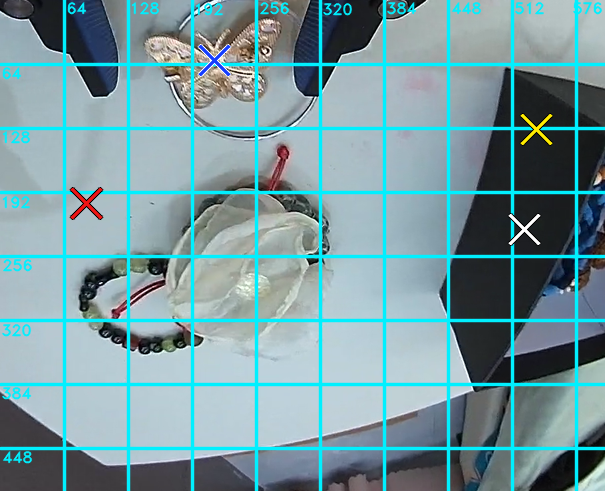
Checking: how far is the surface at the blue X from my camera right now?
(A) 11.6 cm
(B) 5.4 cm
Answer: (A) 11.6 cm
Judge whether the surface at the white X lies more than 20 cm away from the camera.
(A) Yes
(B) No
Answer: (B) No
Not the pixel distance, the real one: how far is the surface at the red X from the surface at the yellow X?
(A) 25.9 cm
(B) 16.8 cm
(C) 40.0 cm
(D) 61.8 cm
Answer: (B) 16.8 cm
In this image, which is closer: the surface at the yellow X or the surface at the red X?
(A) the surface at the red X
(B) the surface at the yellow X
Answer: (B) the surface at the yellow X
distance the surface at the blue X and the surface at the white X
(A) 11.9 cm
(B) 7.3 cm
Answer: (A) 11.9 cm
